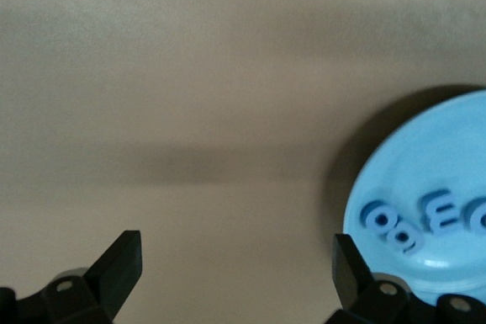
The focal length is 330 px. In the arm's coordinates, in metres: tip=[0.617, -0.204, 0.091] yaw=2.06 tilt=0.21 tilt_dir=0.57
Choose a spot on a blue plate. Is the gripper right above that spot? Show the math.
Blue plate: at (457, 147)
Spot straight below the gripper: (242, 168)
Offset right in the image: about 0.166 m
Offset up in the image: about 0.016 m
Image right, in the arm's axes = (cos(yaw), sin(yaw)) = (cos(2.06), sin(2.06)) = (-0.470, 0.883)
Image up, in the arm's axes = (-sin(yaw), cos(yaw)) = (-0.883, -0.470)
Move = offset right * image right + offset up * image up = 0.166 * (-0.470, 0.883) + 0.016 * (-0.883, -0.470) = (-0.092, 0.139) m
Target = tip + move = (0.617, -0.204) + (-0.092, 0.139) = (0.525, -0.065) m
Distance to move = sqrt((-0.092)^2 + 0.139^2) = 0.167 m
Lined up (within 0.02 m)? 0.167 >= 0.02, so no
